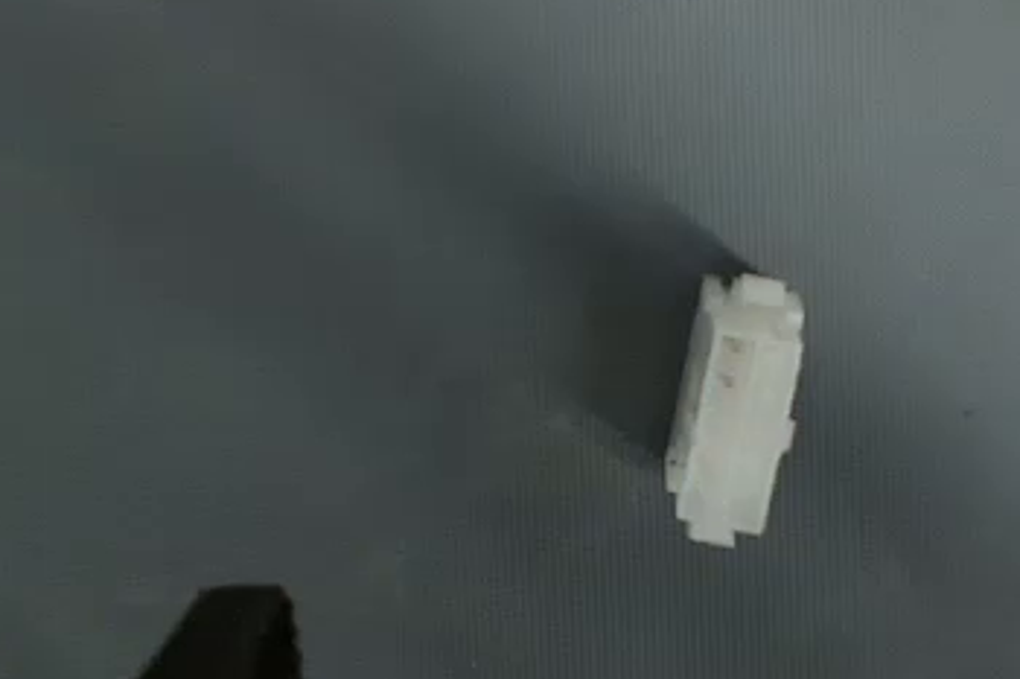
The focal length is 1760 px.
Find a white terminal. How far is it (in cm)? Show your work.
Position in the image: (741, 412)
Edges: (709, 542), (765, 277)
Span in pixels = √((765 − 709)² + (542 − 277)²) = 271 px
Physical span ≈ 3.2 cm
Depth = focal length × physical span ÷ span in pixels = 1760 × 3.2 ÷ 271 = 20.8 cm
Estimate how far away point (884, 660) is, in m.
0.225
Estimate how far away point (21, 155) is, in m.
0.222
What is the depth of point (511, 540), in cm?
22.5
